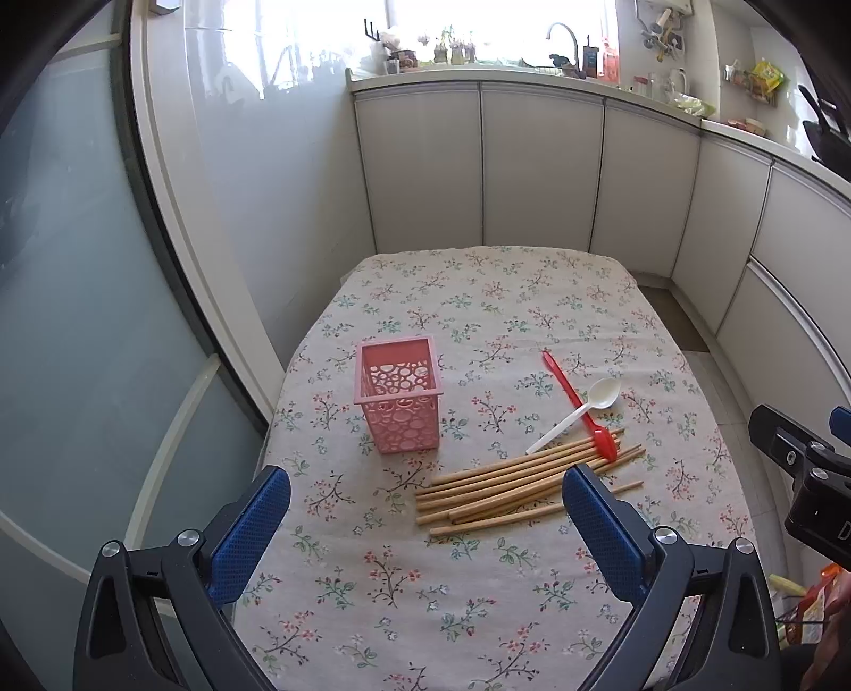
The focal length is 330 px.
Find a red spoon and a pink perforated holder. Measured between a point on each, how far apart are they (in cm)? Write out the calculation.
Red spoon: at (604, 442), depth ≈ 32.4 cm
Pink perforated holder: at (397, 375), depth ≈ 35.9 cm
Difference across the image ≈ 24.2 cm
Depth difference = 35.9 - 32.4 = 3.5 cm
Total distance = sqrt(difference across the image^2 + depth difference^2) = sqrt(24.2^2 + 3.5^2) = 24.5 cm
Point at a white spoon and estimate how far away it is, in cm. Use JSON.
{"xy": [604, 392], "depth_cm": 38.2}
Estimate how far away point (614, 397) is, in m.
0.372
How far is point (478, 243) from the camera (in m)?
1.109
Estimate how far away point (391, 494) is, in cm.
32.0
